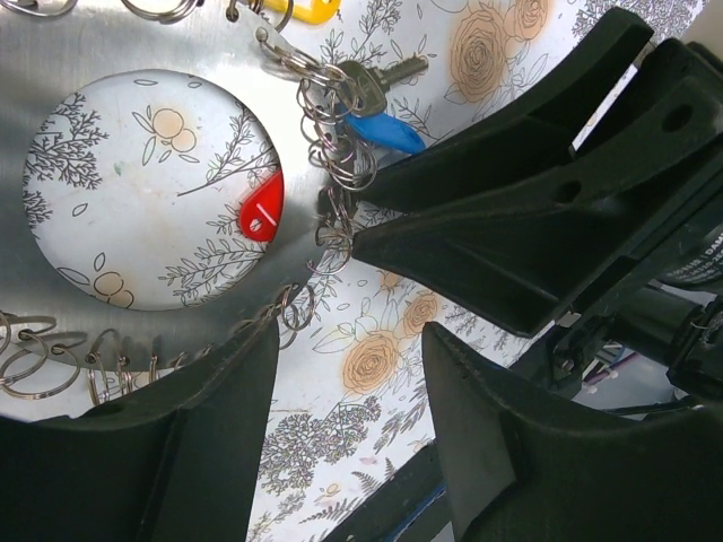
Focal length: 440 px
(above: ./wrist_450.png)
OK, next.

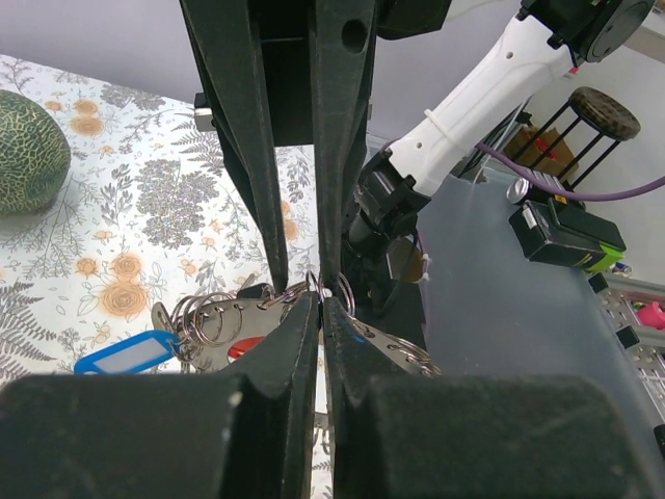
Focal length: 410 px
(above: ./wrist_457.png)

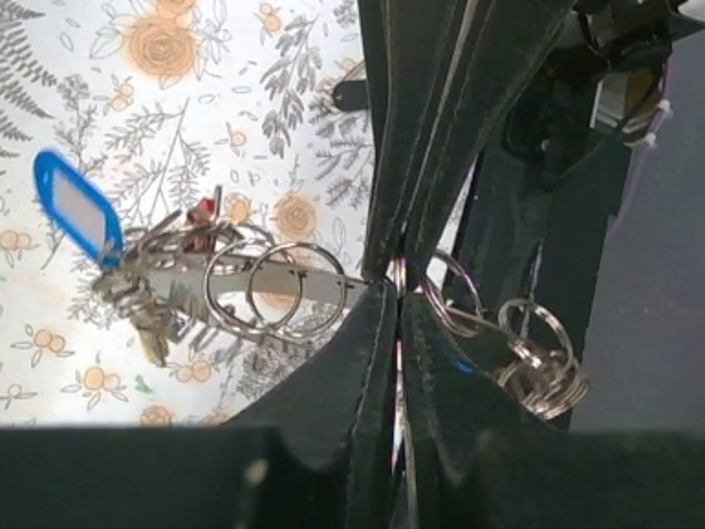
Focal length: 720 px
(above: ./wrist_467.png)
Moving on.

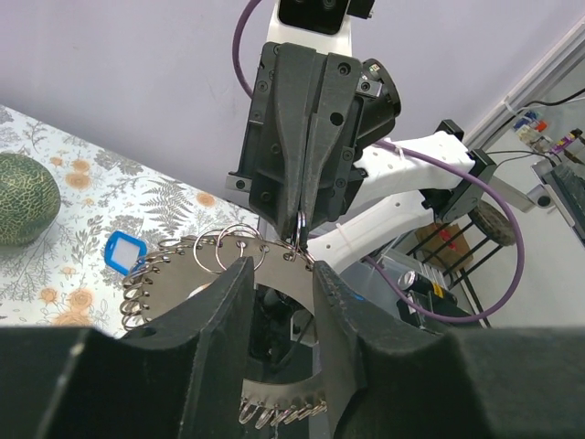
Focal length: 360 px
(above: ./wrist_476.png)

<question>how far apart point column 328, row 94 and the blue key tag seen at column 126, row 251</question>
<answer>0.481 m.</answer>
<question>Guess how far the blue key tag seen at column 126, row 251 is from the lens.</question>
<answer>0.576 m.</answer>
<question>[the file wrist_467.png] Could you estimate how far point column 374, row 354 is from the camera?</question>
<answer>0.105 m.</answer>
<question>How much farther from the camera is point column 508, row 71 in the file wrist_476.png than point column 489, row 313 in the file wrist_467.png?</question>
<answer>0.107 m.</answer>
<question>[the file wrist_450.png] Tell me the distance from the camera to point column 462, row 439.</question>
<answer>0.094 m.</answer>
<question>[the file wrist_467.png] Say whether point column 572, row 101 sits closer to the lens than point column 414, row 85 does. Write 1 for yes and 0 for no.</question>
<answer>0</answer>
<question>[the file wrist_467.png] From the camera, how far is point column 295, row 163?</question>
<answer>0.490 m.</answer>
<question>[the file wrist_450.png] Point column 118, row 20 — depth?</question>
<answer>0.133 m.</answer>
